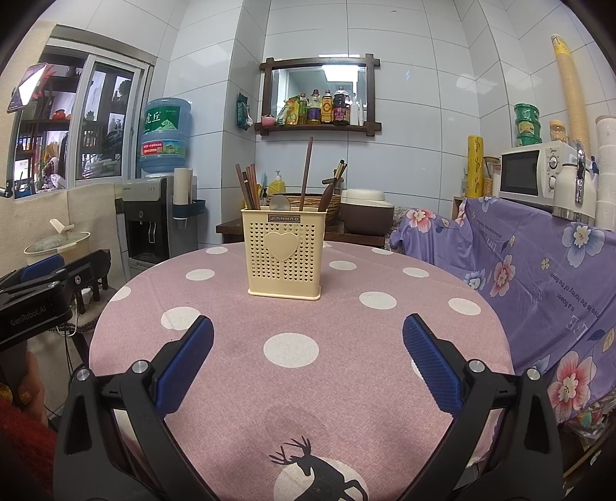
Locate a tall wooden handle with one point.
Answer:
(305, 173)

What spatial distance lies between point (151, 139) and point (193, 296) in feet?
3.07

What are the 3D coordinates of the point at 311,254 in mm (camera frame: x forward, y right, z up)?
(392, 5, -9)

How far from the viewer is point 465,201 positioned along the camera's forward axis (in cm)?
105.6

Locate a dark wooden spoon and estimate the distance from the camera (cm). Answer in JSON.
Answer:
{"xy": [327, 197], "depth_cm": 36.6}

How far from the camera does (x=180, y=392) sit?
0.07m

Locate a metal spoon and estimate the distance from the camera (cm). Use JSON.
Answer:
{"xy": [277, 201], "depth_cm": 40.7}

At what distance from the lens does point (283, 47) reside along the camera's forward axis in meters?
1.20

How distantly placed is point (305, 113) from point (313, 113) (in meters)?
0.06

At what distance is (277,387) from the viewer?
0.710 ft

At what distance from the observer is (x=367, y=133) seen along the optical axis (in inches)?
49.14

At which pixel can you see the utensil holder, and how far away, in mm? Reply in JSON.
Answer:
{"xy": [283, 254], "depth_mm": 395}

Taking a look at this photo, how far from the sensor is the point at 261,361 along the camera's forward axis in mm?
254

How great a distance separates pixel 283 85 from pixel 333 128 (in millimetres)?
494

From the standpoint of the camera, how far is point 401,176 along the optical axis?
130.3cm

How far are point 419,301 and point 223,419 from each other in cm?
37.7

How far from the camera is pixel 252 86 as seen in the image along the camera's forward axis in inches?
48.27

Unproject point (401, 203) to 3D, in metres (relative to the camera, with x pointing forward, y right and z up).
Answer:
(1.346, 0.570, 0.275)

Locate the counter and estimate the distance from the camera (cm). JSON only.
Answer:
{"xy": [346, 384], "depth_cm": 22.2}

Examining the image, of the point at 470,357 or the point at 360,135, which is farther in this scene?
the point at 360,135

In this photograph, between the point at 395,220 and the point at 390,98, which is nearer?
the point at 395,220

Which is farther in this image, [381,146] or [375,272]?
[381,146]
